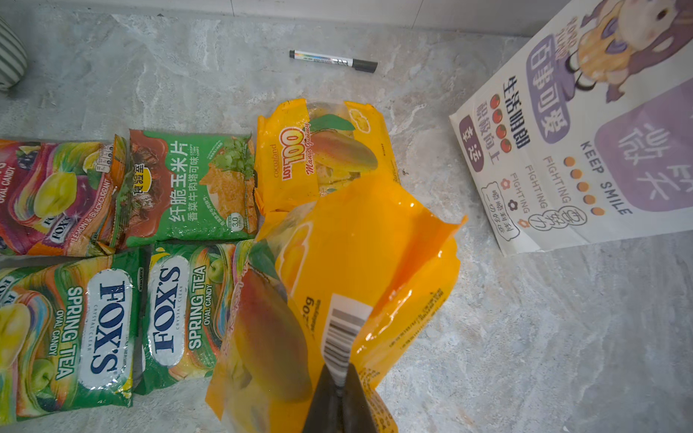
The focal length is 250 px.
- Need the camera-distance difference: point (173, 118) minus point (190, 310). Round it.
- 4 inches more distance.
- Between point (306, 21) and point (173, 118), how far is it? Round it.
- Just about 11 inches.
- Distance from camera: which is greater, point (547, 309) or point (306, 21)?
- The farther one is point (306, 21).
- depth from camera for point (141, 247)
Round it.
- Depth: 10 inches.
